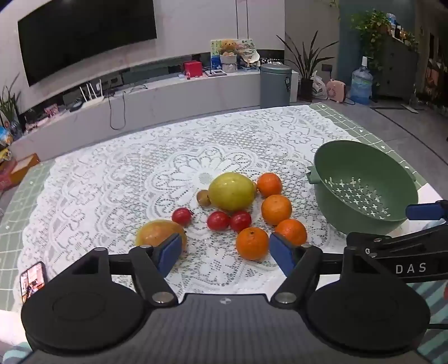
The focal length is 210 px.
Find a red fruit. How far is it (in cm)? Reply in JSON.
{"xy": [240, 220], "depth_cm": 29.4}
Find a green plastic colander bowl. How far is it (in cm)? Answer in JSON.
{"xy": [363, 191], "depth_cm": 34.9}
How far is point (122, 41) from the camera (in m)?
1.18
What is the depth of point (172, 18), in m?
1.24
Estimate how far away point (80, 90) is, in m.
1.31
